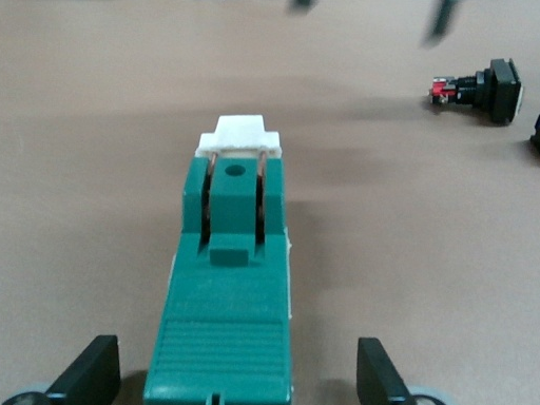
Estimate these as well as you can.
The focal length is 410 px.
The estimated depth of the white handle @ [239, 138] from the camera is 19.3 centimetres.
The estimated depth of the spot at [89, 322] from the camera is 16.8 centimetres.
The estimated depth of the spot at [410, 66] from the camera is 39.8 centimetres.
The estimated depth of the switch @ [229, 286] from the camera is 14.5 centimetres.
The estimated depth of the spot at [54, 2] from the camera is 57.5 centimetres.
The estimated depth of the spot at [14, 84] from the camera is 35.5 centimetres.
